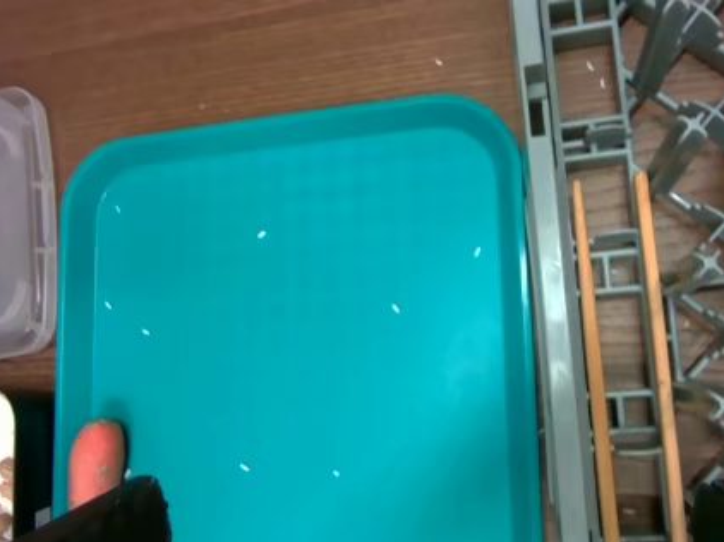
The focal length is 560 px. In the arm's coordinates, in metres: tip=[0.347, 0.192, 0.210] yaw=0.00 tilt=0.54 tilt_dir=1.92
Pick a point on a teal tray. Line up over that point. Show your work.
Teal tray: at (295, 299)
Going straight down, the gripper lands at: (511, 402)
Offset right in the image: about -0.128 m
Offset up in the image: about 0.058 m
Image right, in the arm's axes = (cos(yaw), sin(yaw)) = (cos(0.00), sin(0.00)) = (1.000, 0.000)
Image up, in the arm's axes = (-sin(yaw), cos(yaw)) = (0.000, 1.000)
Move = offset right * image right + offset up * image up = -0.128 * (1.000, 0.000) + 0.058 * (0.000, 1.000) = (-0.128, 0.058) m
New position = tip + move = (0.347, 0.192) + (-0.128, 0.058) = (0.219, 0.250) m
Distance to move = sqrt((-0.128)^2 + 0.058^2) = 0.141 m
Lined up already (within 0.02 m)? 0.141 >= 0.02, so no
